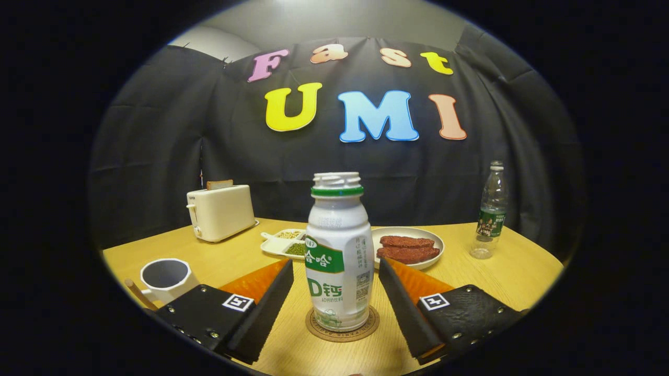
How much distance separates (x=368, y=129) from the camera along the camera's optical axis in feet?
2.375

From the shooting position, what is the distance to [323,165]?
2.619 ft

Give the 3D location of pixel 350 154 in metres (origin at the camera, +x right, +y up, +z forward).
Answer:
(0.053, 0.208, 0.760)

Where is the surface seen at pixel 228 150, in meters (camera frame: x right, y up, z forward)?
(-0.740, 0.339, 0.941)

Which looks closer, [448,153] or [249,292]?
[249,292]

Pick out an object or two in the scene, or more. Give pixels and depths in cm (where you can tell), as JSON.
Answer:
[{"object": "water bottle", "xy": [490, 211]}, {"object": "cream toaster", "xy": [221, 212], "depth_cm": 46.3}, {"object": "coaster", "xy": [343, 336]}, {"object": "tabletop", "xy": [522, 282]}]

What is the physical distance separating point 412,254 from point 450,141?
0.665 metres

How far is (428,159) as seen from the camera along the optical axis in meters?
0.678

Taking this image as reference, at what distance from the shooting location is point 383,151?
2.373 feet

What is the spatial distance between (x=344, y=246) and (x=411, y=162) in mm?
696

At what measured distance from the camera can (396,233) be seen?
416mm

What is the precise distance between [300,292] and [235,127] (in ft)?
3.827

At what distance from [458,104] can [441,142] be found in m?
0.300

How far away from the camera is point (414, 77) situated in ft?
2.055

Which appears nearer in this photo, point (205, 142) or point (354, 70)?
point (354, 70)

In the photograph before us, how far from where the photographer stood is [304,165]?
0.821 meters

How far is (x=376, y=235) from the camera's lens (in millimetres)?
419

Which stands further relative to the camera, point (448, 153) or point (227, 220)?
point (448, 153)
